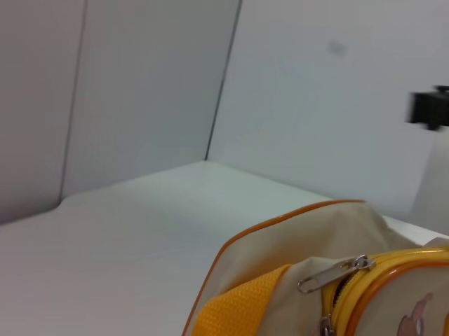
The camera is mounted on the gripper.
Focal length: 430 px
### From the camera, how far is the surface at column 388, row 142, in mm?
approximately 735 millimetres

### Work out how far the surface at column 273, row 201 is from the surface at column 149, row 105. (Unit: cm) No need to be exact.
approximately 25 centimetres

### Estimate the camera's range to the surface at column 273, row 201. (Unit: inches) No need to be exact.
approximately 27 inches

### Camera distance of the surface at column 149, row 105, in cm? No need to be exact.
approximately 63 centimetres

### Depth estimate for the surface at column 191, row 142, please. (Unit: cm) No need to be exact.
approximately 79 centimetres

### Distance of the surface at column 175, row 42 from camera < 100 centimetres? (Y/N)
Y

